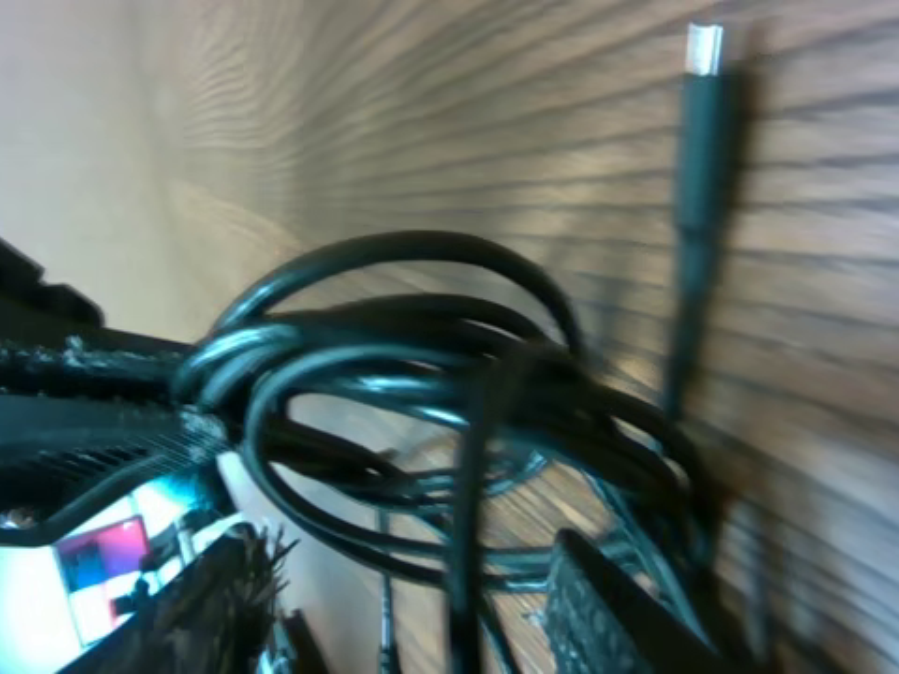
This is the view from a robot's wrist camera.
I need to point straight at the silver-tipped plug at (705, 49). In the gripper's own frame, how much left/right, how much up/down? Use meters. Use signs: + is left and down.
[-0.046, -0.072]
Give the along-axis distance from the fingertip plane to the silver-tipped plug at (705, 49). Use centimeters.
3.7
